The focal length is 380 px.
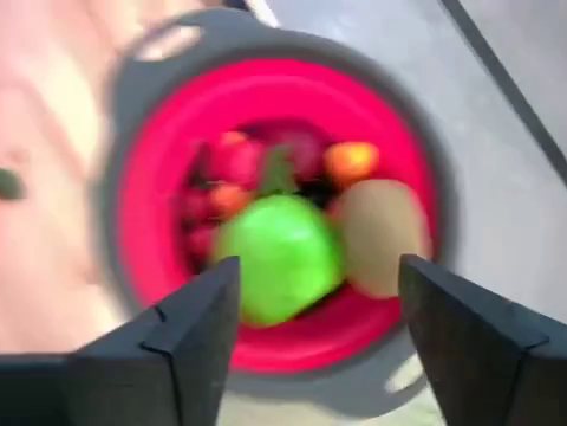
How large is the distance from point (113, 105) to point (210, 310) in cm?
16.2

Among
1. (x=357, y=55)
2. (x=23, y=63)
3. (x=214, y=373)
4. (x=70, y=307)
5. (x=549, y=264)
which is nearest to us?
(x=214, y=373)

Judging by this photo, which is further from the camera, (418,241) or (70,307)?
(70,307)

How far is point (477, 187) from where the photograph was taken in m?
1.389

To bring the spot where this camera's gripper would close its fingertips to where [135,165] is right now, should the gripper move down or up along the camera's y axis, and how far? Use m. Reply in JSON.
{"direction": "up", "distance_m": 0.044}

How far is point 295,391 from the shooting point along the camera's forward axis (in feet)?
0.629

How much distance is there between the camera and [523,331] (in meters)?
0.062

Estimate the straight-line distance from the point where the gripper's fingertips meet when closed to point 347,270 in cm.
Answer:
11.4

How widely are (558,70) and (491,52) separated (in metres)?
0.299

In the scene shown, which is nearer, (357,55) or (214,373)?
(214,373)

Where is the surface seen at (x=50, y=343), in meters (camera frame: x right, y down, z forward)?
(-0.224, 0.126, 0.372)

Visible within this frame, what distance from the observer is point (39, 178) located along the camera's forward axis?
39.3 centimetres

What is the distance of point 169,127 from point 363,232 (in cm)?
12.7

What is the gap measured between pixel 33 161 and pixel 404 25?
4.703ft

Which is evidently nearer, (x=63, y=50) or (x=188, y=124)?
(x=188, y=124)

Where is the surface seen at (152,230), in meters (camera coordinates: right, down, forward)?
(-0.075, 0.010, 0.224)

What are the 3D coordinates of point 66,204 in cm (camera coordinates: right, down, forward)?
(-22.0, -0.9, 39.3)

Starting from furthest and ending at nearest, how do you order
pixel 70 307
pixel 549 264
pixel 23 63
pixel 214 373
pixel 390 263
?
pixel 549 264, pixel 23 63, pixel 70 307, pixel 390 263, pixel 214 373

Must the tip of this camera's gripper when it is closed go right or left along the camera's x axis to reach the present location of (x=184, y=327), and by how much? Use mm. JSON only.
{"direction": "left", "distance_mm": 30}

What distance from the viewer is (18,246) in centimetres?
38.0

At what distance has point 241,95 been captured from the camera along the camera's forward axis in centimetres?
24.3

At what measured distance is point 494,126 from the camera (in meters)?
1.438

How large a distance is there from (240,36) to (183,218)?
0.383 feet

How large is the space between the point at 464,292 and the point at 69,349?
400 millimetres

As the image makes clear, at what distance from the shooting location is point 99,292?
0.385 m

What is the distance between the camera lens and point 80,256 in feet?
1.271

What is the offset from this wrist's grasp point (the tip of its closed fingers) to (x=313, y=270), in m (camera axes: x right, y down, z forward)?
(0.004, 0.013, 0.099)
